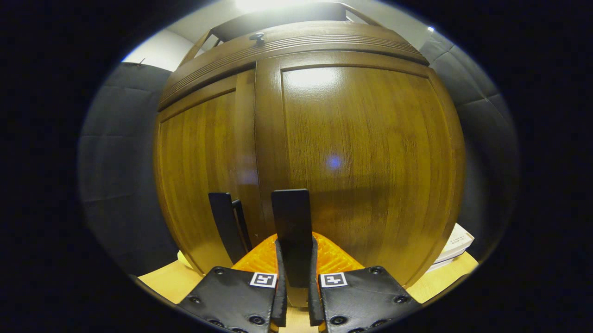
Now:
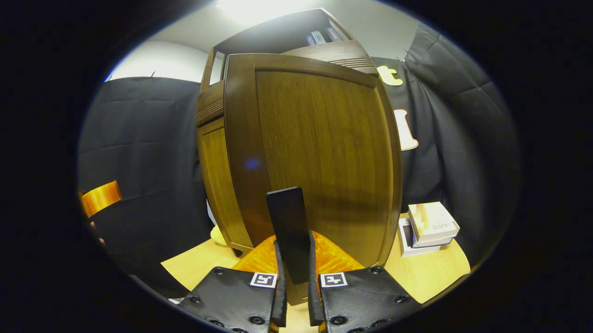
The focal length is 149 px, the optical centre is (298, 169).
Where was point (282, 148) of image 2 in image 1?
moved
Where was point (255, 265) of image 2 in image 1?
on the gripper
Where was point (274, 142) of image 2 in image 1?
moved
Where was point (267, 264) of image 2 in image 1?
on the gripper
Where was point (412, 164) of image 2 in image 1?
hidden
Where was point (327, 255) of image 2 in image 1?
on the gripper
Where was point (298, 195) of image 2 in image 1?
on the gripper
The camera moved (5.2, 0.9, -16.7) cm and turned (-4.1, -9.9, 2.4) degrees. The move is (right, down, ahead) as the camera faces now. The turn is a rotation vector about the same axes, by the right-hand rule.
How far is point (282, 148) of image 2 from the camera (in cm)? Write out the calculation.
Match in image 1: it moved, so can't triangulate
Estimated depth: about 16.1 cm
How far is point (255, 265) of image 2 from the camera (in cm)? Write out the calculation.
Match in image 1: it moves with the camera, so can't triangulate
Estimated depth: about 8.0 cm
